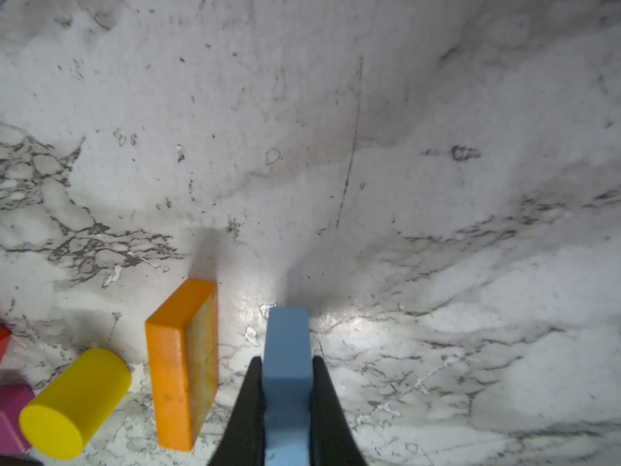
Which side of the upright light-blue brick at (287,339), left or right in the camera view, faces away from the orange brick at (183,363)?

Right

Which way should the wrist shift in the image, left or right, to go from hovering above the orange brick at (183,363) to hovering above the upright light-blue brick at (287,339)?

Right

